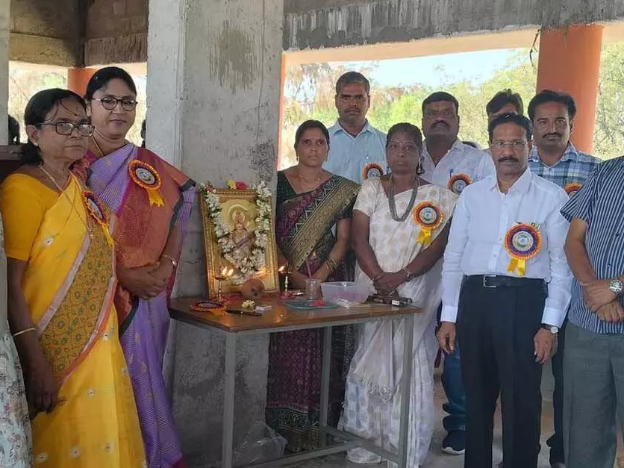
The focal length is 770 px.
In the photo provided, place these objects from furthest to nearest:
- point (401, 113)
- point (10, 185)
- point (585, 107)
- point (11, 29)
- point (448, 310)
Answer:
point (401, 113)
point (11, 29)
point (585, 107)
point (448, 310)
point (10, 185)

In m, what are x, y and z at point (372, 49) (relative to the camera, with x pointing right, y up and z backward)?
(0.59, 1.79, -7.54)

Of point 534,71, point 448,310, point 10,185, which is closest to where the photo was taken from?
point 10,185

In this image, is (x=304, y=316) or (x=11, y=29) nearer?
(x=304, y=316)

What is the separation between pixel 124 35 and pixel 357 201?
752cm

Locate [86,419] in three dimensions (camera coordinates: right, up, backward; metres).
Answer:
(-0.79, -0.65, -2.71)

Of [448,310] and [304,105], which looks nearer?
[448,310]

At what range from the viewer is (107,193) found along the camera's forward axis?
10.4ft

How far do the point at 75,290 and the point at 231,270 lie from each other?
3.86 ft

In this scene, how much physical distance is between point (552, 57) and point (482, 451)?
11.2 feet

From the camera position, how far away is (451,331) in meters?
3.81

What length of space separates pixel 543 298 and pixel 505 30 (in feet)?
10.6

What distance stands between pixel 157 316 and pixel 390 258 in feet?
4.61

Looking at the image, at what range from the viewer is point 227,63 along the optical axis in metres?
3.92

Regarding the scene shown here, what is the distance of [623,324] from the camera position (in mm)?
3204

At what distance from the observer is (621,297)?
10.5 ft

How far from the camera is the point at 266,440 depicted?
4.16 meters

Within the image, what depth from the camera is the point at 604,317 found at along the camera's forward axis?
323 centimetres

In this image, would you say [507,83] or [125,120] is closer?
[125,120]

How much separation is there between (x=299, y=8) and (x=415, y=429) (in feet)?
16.8

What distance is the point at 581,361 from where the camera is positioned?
3.34m

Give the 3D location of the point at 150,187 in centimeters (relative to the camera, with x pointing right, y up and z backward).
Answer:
(-69, 20, -329)

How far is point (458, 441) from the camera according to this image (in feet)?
14.7
